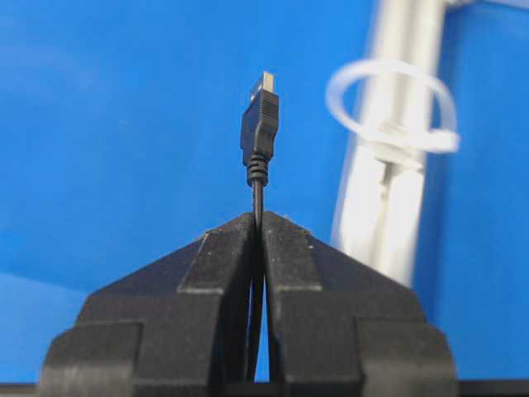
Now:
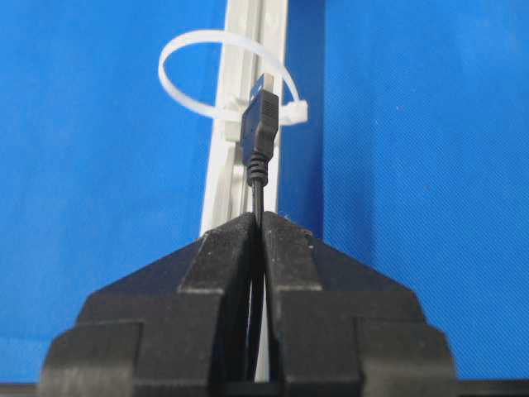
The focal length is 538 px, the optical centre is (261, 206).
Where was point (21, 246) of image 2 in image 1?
[173, 232]
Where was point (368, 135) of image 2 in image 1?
[494, 168]
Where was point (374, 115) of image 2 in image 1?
[500, 150]
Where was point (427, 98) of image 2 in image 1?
out of view
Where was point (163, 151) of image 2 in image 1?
[302, 161]
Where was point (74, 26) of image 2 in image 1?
[225, 37]
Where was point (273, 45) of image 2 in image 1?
[414, 75]
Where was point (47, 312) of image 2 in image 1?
hidden
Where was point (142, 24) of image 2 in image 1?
[286, 41]
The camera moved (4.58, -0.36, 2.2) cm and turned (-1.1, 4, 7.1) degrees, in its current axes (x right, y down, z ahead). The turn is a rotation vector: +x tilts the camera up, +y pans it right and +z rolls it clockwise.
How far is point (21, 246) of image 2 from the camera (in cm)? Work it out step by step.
Same point in image 1: (173, 232)
Lens distortion: small
Corrected for the turn = (173, 232) rotated by (1.1, -4, -7.1) degrees = (137, 235)
Shift in x = 137 − 21 = 116 px
Pixels from centre = 137 − 261 = -124 px
Depth = (focal length × move right − pixels from centre × move ahead) / shift = (538 × 4.58 − (-124) × 2.2) / 116 = (2464.04 − (-272.8)) / 116 = 2736.84 / 116 = 23.6 cm
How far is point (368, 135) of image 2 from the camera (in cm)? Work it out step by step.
Same point in image 1: (494, 168)
Lens distortion: small
Corrected for the turn = (494, 168) rotated by (1.1, -4, -7.1) degrees = (444, 133)
Shift in x = 444 − 368 = 76 px
Pixels from centre = 444 − 261 = 183 px
Depth = (focal length × move right − pixels from centre × move ahead) / shift = (538 × 4.58 − 183 × 2.2) / 76 = (2464.04 − 402.6) / 76 = 2061.44 / 76 = 27.1 cm
